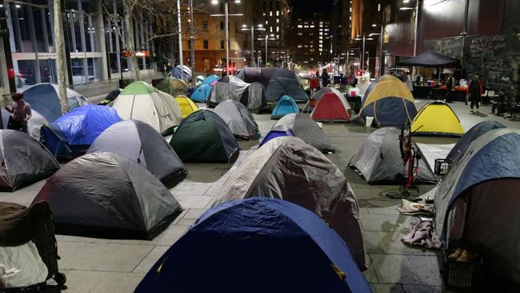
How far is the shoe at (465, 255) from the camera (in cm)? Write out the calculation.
Opposite edges: (456, 260), (476, 254)
True size across the view: about 28.9 cm
Size in pixels = sqrt((476 - 456)^2 + (260 - 254)^2) = 21 px
Focal length: about 450 px
Distance from the camera = focal length * true size / size in pixels = 450 * 28.9 / 21 = 619.3 cm
